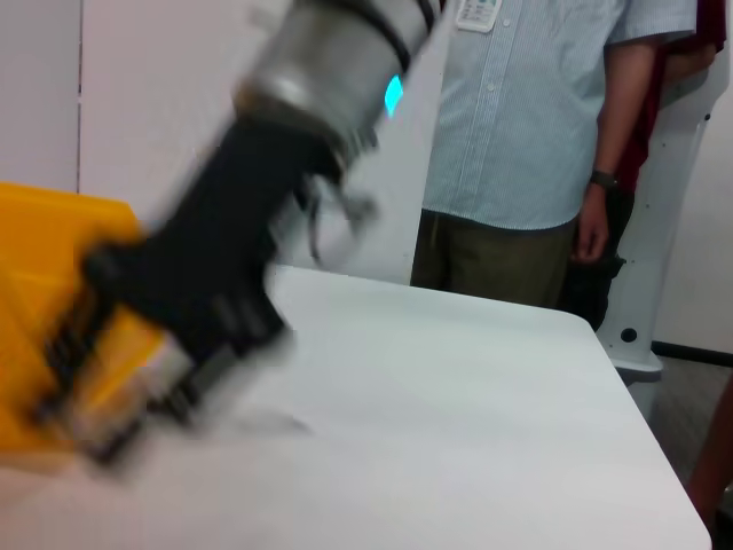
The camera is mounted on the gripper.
Taking depth into account, the spot at (683, 164) and the spot at (531, 171) are 92.4 cm apart.
Between the spot at (53, 133) and the spot at (531, 171), the one closer to the camera is the spot at (53, 133).
The actual distance between the spot at (293, 336) and the spot at (53, 133) is close to 37.3 cm.
The distance between the camera and the spot at (439, 210) comes out to 117.5 cm.
Measured in 3D, the distance from the spot at (439, 210) to the spot at (404, 173) is 39.2 cm.
The spot at (293, 336) lies at roughly 60.3 cm from the camera.
From the lens, the spot at (404, 173) is about 79.2 cm away.
The distance between the lens and the spot at (683, 164) is 184.4 cm.
